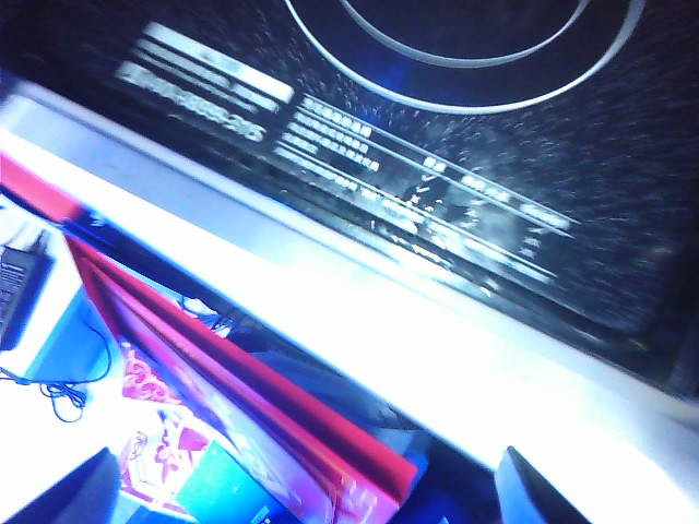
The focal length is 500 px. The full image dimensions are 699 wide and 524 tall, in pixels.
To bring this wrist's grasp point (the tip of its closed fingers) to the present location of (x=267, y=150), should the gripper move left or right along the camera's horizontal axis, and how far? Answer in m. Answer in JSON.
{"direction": "left", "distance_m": 0.025}

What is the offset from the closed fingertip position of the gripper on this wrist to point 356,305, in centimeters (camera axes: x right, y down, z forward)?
(0.9, -2.0, 9.1)

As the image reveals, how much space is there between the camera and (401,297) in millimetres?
188

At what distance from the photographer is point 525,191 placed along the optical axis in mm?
191

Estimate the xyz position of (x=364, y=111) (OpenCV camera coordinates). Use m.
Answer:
(0.003, -0.058, 0.195)

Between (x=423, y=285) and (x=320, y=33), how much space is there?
0.360ft

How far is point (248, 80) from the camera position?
196 mm

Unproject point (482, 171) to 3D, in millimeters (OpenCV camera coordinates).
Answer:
(49, -34, 192)

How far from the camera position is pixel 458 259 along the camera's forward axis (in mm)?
185

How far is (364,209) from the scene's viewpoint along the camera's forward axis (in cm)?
18.8

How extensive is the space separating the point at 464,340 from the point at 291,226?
0.078 metres

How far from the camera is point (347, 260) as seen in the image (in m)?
0.189

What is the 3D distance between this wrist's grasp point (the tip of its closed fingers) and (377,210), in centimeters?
10.9

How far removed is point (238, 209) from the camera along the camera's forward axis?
0.625 ft

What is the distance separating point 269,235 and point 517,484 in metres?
0.133

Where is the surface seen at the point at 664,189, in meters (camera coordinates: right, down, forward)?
(0.119, -0.027, 0.192)

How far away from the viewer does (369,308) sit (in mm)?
187

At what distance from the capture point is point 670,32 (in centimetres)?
20.9

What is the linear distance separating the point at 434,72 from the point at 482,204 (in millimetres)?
58

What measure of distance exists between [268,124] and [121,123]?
2.24 inches

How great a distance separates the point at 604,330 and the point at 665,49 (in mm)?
122
